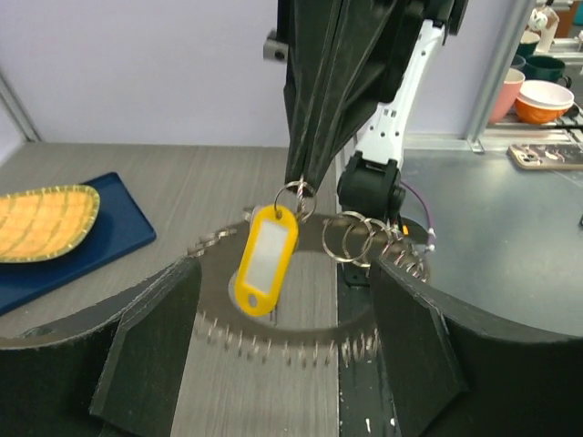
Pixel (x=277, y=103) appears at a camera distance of 748 millimeters.
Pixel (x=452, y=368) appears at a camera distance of 75 millimeters.
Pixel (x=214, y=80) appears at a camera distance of 720 millimeters.
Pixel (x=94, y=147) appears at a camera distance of 782 millimeters.
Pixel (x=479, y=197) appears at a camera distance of 639 millimeters.
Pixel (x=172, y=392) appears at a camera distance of 113 millimeters.
